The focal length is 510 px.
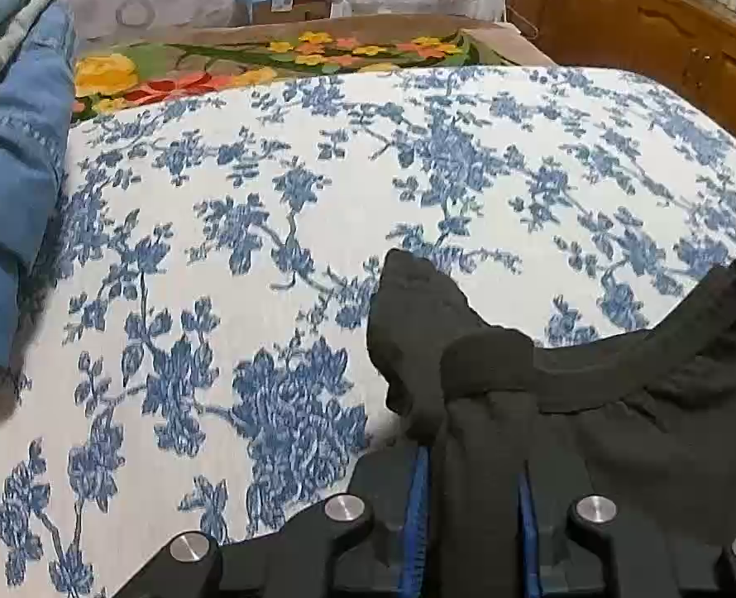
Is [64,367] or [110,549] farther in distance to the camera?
[64,367]

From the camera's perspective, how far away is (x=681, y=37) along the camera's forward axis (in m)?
1.180

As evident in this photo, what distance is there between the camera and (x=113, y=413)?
17.2cm

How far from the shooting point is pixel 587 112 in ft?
1.155

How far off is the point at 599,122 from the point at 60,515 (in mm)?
402

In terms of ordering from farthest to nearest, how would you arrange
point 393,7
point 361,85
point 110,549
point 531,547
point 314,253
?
point 393,7, point 361,85, point 314,253, point 110,549, point 531,547

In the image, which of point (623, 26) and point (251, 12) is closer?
point (623, 26)

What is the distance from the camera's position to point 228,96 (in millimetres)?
339

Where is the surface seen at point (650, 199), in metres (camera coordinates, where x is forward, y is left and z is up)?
(0.274, -0.170, 0.061)

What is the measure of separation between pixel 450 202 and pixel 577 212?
0.235 ft

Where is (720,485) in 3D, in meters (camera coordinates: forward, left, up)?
(0.127, -0.109, -0.061)

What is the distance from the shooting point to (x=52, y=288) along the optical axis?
0.696 ft

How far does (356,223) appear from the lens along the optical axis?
24.5cm

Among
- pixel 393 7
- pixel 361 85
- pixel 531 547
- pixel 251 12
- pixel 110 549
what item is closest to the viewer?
pixel 531 547

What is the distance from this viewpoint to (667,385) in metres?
0.144

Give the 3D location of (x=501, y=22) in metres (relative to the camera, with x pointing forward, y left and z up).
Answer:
(2.017, -0.554, 1.253)

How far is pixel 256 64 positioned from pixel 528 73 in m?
0.857

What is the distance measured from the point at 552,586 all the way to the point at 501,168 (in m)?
0.259

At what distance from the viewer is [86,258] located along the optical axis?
0.226 metres

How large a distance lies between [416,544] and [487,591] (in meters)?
0.028

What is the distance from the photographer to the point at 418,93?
0.347 metres

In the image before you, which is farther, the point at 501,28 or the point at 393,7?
the point at 393,7
